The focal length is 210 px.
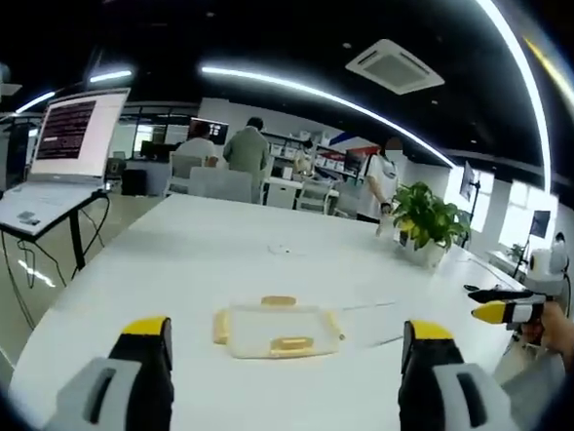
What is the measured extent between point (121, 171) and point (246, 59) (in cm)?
369.6

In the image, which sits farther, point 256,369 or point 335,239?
point 335,239

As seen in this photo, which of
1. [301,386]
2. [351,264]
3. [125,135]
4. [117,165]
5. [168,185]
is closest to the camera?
[301,386]

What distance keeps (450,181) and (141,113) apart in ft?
30.827

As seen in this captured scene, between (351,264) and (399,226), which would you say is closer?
(351,264)

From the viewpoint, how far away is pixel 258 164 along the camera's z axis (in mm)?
2540

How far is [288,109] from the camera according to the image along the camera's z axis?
5.584 m

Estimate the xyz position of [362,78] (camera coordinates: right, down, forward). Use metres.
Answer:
(1.302, -2.431, 2.855)

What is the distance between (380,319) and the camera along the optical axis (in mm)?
347

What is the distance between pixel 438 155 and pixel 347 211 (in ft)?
15.367

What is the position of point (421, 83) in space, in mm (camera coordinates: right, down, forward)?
(1797, -1820, 1894)

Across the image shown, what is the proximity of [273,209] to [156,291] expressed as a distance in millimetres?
883

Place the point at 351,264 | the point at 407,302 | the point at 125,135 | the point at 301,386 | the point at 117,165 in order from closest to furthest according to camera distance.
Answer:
the point at 301,386 → the point at 407,302 → the point at 351,264 → the point at 117,165 → the point at 125,135

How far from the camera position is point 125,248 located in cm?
38.9

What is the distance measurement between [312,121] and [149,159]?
4.830m

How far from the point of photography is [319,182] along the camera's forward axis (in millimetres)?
3345

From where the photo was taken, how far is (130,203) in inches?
133.06

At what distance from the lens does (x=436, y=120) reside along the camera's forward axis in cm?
319.1

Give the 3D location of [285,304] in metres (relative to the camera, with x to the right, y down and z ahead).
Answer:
(-0.004, 0.152, 0.329)

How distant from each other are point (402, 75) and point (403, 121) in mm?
2464

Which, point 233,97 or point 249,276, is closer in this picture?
point 249,276

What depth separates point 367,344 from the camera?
27.5cm

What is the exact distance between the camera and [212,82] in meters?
4.321
